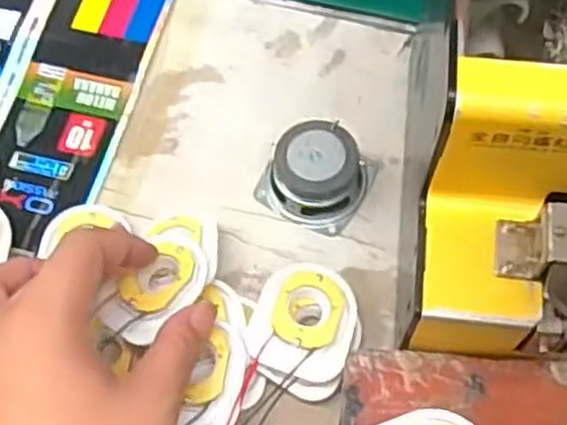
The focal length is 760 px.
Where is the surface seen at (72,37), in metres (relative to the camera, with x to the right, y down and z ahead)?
(-0.131, -0.108, 0.474)

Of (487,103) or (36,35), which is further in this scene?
(36,35)

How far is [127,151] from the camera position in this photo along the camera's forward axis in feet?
1.443

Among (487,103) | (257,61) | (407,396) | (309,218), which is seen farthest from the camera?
(257,61)

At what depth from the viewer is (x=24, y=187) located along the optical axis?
431 mm

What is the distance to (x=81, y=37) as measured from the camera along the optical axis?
47.5 cm

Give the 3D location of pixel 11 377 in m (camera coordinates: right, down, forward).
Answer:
(-0.102, 0.062, 0.282)

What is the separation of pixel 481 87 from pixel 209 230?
6.74 inches

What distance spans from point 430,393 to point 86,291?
15.5cm

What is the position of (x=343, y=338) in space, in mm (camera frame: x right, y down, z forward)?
(29, 62, 372)

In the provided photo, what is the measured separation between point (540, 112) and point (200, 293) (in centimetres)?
17.8

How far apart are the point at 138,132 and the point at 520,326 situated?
9.62 inches

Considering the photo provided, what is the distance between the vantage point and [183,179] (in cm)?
43.1

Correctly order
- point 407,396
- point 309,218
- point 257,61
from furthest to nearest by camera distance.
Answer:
point 257,61 > point 309,218 > point 407,396

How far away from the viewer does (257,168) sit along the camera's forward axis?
43.4 cm

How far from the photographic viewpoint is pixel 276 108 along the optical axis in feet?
1.483

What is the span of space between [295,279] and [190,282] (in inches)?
2.06

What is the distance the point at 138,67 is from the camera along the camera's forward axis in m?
0.462

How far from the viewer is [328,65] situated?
0.460 m

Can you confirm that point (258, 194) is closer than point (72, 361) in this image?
No

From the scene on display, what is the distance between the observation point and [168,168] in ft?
1.429

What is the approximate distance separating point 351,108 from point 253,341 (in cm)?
15.9

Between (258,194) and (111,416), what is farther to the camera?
(258,194)
